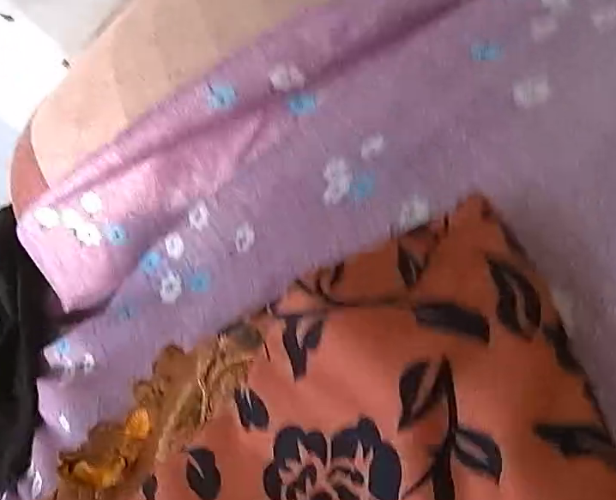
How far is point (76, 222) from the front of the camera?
0.463 meters

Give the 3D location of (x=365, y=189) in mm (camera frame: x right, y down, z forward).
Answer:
(31, -35, 299)

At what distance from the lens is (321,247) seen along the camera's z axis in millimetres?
288

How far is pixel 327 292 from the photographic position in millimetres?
195

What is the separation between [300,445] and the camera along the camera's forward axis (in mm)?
171

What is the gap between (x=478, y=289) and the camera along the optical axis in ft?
0.539

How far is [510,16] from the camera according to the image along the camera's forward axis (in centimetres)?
31.5

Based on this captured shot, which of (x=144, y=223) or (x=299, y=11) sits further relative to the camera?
(x=144, y=223)

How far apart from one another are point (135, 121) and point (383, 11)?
21.1 cm

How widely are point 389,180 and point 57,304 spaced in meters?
0.388

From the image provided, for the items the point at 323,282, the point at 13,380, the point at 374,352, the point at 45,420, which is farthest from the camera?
the point at 13,380

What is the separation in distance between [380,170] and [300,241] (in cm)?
6.1

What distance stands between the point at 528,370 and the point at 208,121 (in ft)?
1.089

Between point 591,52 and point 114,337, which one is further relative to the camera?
point 114,337

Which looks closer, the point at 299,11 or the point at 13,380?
the point at 299,11

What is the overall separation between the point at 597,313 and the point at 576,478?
0.221 ft

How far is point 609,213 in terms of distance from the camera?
6.98 inches

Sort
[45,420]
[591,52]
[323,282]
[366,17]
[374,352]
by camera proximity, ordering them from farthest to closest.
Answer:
[45,420], [366,17], [591,52], [323,282], [374,352]

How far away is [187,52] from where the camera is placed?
0.408 meters

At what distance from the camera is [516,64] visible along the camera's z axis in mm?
285

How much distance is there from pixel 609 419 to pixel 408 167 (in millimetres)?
182

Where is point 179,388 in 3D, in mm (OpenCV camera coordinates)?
(-67, 69, 259)

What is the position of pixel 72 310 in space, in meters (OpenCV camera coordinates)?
(-0.241, 0.048, 0.504)
